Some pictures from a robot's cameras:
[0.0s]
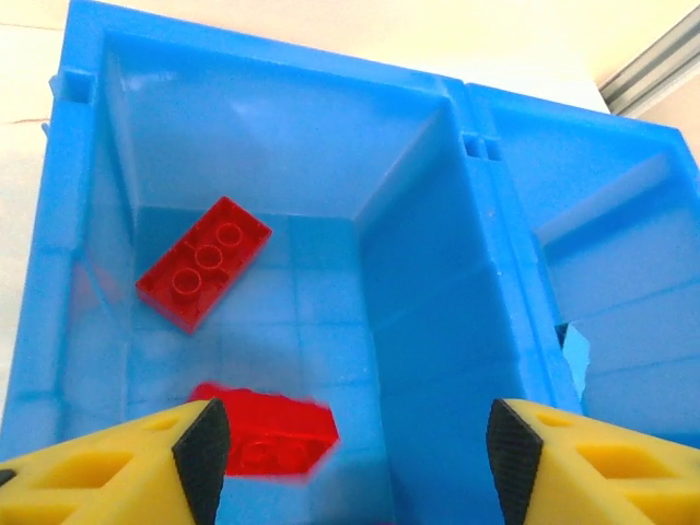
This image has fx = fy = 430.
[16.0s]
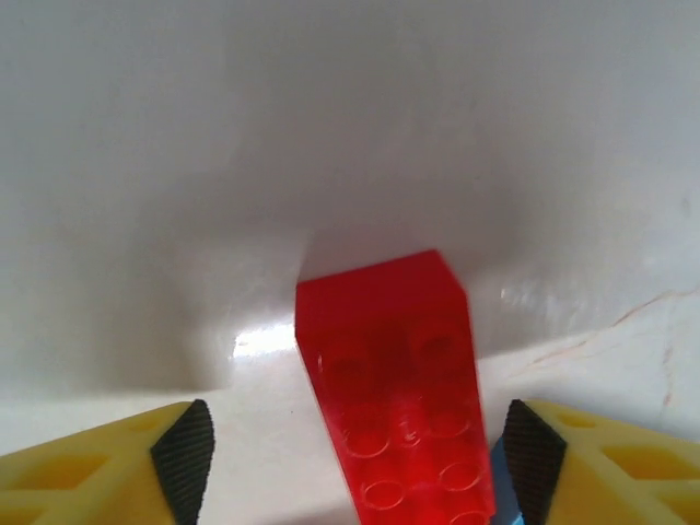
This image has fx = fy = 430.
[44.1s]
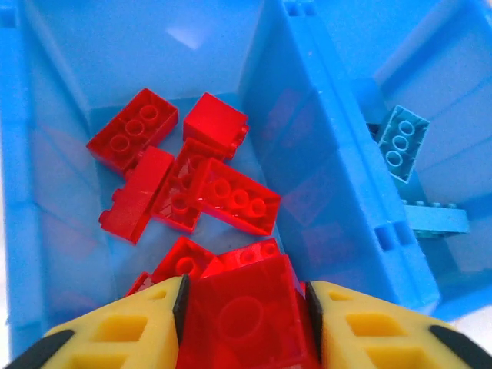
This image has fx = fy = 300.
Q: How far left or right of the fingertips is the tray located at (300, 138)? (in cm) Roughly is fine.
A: right by 3 centimetres
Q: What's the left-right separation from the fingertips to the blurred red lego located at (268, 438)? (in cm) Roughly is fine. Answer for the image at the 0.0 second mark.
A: left by 3 centimetres
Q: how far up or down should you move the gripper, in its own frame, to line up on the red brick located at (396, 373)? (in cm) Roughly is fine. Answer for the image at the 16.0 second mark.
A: up by 2 centimetres
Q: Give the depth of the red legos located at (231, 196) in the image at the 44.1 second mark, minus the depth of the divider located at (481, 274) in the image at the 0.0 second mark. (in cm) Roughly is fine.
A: 5 centimetres
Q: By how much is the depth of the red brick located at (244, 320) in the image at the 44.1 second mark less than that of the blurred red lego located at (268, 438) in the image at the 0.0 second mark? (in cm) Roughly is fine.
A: 9 centimetres
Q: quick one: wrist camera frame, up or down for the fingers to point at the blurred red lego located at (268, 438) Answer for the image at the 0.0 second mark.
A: down
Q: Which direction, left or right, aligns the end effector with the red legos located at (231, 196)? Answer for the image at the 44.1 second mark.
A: left
